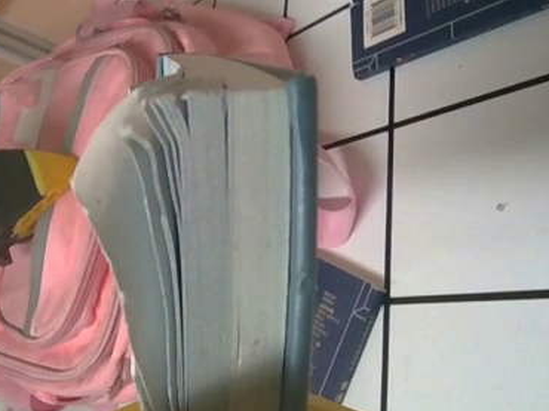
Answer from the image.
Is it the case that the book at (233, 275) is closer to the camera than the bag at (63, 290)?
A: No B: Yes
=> B
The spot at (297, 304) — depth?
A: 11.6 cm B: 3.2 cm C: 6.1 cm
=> C
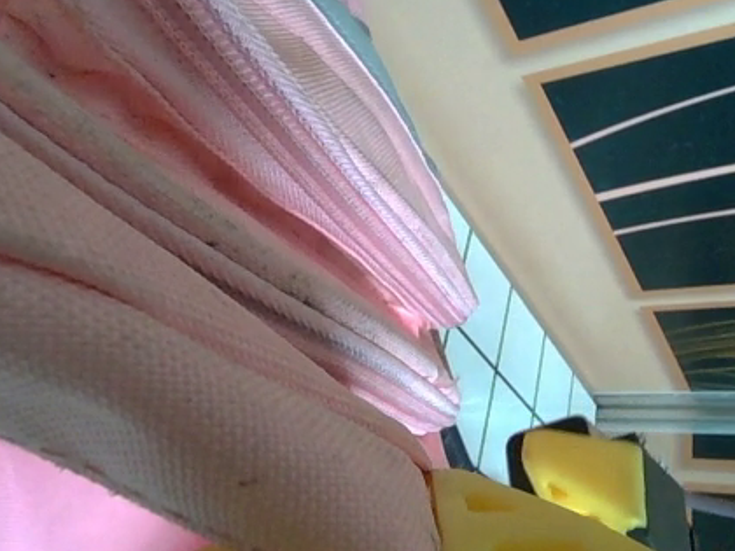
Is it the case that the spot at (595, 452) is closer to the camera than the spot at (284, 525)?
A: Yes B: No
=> B
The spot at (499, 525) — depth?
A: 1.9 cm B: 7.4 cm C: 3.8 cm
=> B
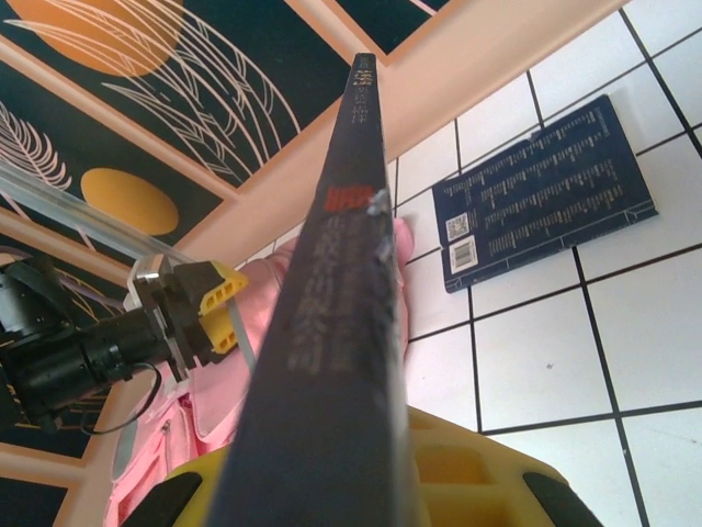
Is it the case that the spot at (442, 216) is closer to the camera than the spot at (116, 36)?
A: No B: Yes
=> B
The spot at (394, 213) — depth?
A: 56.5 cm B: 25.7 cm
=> A
